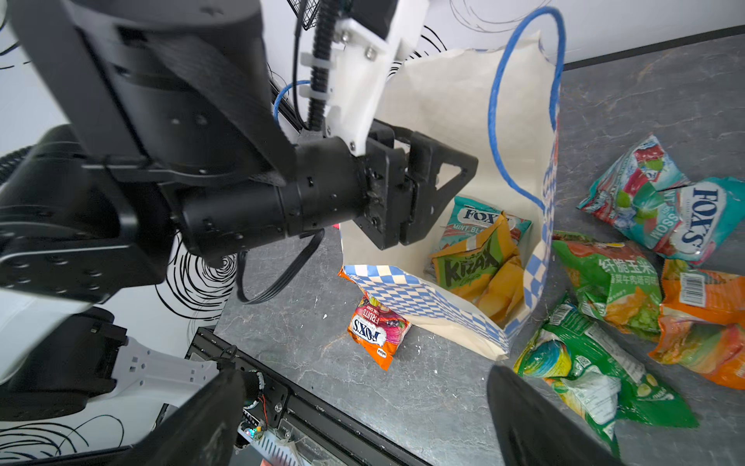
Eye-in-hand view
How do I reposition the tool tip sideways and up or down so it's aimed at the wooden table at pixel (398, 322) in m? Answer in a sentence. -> The camera can't see the wooden table from here.
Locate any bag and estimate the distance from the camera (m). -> (443, 101), 0.363 m
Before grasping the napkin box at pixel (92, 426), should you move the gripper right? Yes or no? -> I don't see the napkin box anywhere in the frame.
